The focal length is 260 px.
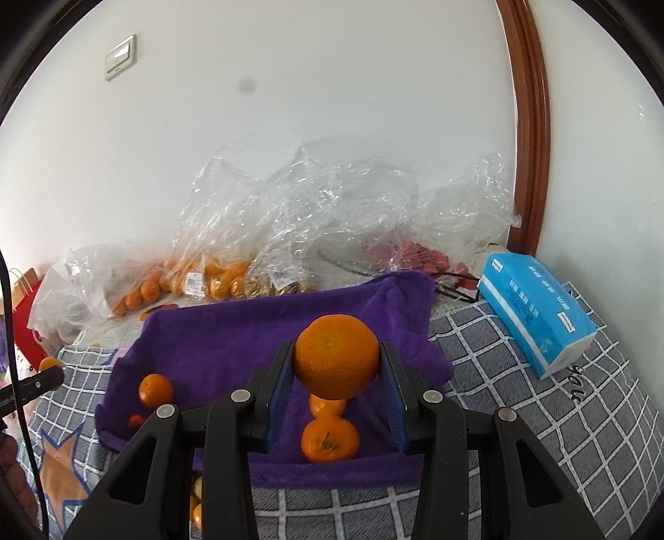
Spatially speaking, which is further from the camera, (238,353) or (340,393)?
(238,353)

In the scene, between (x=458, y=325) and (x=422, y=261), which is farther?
(x=422, y=261)

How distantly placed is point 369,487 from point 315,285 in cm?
25.0

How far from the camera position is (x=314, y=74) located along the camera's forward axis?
30.7 centimetres

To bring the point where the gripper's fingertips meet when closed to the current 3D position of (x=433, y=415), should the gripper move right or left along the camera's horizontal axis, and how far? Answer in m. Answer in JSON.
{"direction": "right", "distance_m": 0.029}

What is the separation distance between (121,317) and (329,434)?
440 mm

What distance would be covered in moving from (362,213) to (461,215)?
184 millimetres

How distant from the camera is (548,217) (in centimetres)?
37.7

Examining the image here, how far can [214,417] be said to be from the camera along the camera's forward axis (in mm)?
63

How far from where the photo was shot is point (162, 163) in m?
0.35

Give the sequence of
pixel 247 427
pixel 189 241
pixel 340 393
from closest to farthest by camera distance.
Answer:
pixel 247 427 < pixel 340 393 < pixel 189 241

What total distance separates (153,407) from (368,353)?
24.3cm

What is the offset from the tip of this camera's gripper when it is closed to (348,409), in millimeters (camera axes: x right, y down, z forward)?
(9, 72, 73)

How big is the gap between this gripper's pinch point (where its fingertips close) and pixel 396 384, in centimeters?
4.8

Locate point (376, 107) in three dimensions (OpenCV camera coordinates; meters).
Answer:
(0.064, -0.286, 0.344)

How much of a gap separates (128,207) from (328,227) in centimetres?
43.8

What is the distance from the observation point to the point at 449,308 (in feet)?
0.97

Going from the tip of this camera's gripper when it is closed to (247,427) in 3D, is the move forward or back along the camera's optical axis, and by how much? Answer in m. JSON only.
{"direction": "back", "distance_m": 0.063}

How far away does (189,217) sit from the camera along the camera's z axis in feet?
1.14

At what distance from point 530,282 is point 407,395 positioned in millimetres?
242

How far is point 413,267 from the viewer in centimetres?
34.1

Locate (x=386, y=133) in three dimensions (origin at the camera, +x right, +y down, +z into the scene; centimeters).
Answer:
(8.1, -24.9, 36.8)

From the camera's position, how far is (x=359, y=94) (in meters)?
0.33

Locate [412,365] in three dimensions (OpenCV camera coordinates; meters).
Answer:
(0.064, 0.070, 0.205)

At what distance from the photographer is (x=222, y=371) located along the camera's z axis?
9.97 inches

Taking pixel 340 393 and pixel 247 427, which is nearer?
pixel 247 427

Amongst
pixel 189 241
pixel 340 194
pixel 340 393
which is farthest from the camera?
pixel 189 241
